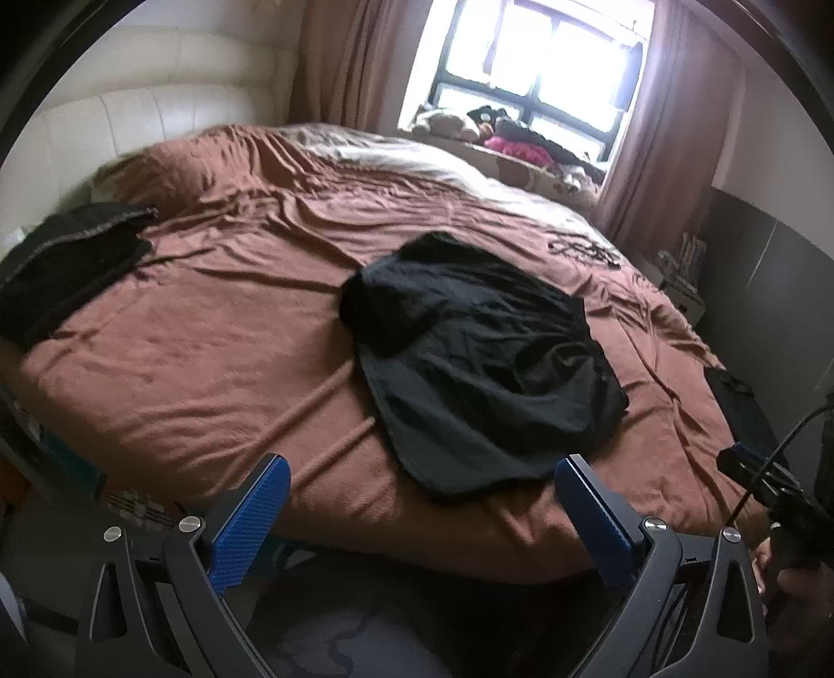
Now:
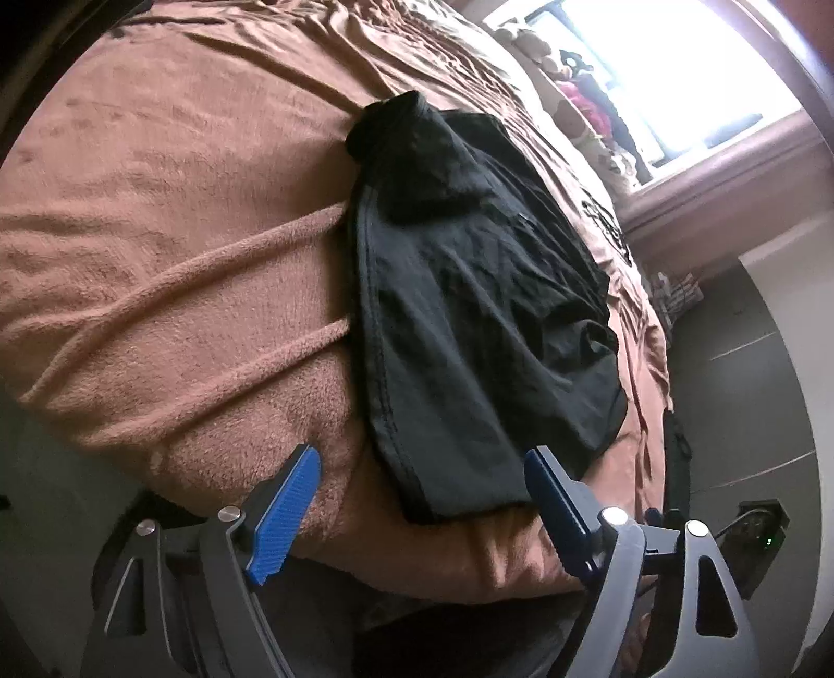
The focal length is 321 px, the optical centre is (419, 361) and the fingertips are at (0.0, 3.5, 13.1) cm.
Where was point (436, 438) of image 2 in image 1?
[441, 459]
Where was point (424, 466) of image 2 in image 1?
[435, 474]
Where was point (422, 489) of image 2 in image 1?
[435, 483]
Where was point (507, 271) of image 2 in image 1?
[472, 348]
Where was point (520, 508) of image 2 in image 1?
[525, 487]
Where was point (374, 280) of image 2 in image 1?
[380, 392]
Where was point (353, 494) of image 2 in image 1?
[400, 495]
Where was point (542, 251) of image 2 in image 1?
[499, 318]
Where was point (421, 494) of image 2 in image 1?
[436, 486]
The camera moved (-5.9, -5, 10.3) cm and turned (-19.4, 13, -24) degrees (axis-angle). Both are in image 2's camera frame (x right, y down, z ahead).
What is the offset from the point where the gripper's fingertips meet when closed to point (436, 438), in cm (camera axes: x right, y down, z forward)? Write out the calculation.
Match in image 1: (441, 459)
Lens distortion: small
Without the rotation = (441, 459) rotated by (19.4, -13, 24) degrees = (351, 336)
Disparity in y = 336 - 438 = -102 px
Pixels from centre = 336 - 361 = -25 px
Depth = (focal length × move down - pixels from centre × move ahead) / disparity = (321 × (-5) - (-25) × 10.3) / (-102) = (-1605 - (-257.5)) / (-102) = -1347.5 / (-102) = 13.2 cm
Right of the camera = (x - centre x) × depth / focal length = (436 - 419) × 13.2 / 321 = 0.7 cm
Down from the camera = (y - centre y) × depth / focal length = (438 - 361) × 13.2 / 321 = 3.2 cm
From the fingertips = (right, down, depth) - fingertips = (0.7, 3.2, 13.2) - (0.0, 3.5, 13.1) = (0.7, -0.3, 0.1) cm
If I closed now, would that point be between the fingertips? yes
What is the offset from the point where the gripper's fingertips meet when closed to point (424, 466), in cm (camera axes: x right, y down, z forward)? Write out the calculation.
Match in image 1: (435, 474)
Lens distortion: small
Without the rotation = (435, 474) rotated by (19.4, -13, 24) degrees = (340, 347)
Disparity in y = 347 - 466 = -119 px
Pixels from centre = 347 - 361 = -14 px
Depth = (focal length × move down - pixels from centre × move ahead) / disparity = (321 × (-5) - (-14) × 10.3) / (-119) = (-1605 - (-144.2)) / (-119) = -1460.8 / (-119) = 12.3 cm
Right of the camera ≈ 0.2 cm
Down from the camera ≈ 4.2 cm
From the fingertips = (right, down, depth) - fingertips = (0.2, 4.2, 12.3) - (0.0, 3.5, 13.1) = (0.2, 0.7, -0.8) cm
If I closed now, would that point be between the fingertips? yes
